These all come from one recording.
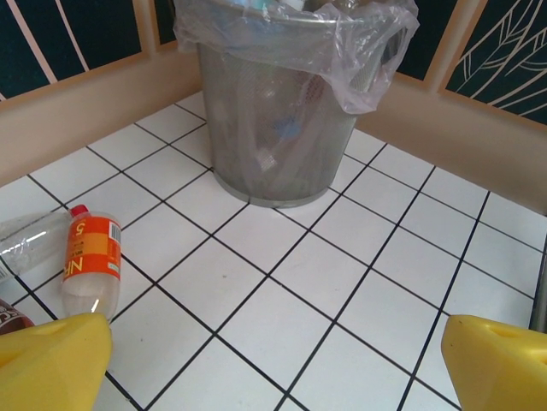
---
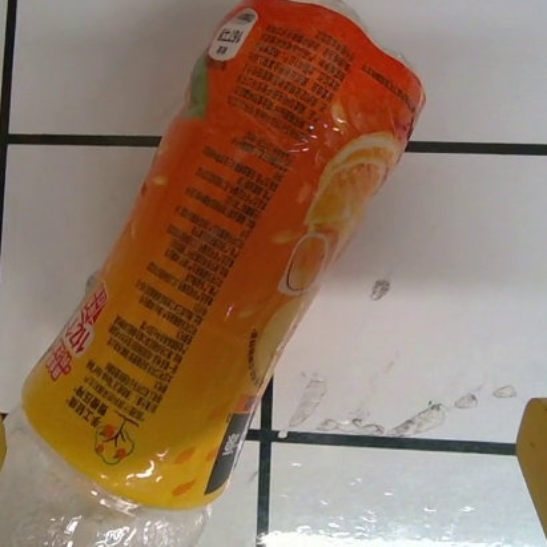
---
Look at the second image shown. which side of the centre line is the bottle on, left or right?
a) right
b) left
b) left
